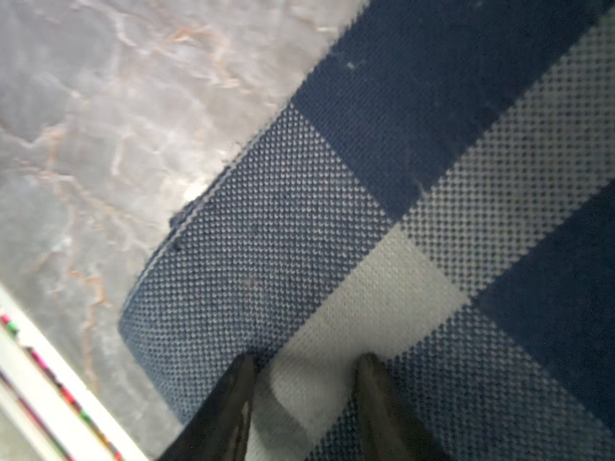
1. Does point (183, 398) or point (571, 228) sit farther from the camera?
Point (183, 398) is more distant.
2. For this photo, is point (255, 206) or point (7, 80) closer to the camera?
Point (255, 206) is nearer.
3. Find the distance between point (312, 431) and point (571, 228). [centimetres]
approx 10.5 centimetres
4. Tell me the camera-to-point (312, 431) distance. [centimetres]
Looks like 9.5 centimetres.
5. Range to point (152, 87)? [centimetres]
Point (152, 87) sits about 10.9 centimetres away.
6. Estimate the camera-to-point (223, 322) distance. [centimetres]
Close to 9.8 centimetres.
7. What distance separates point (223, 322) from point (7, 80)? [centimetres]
Somewhere around 15.6 centimetres.
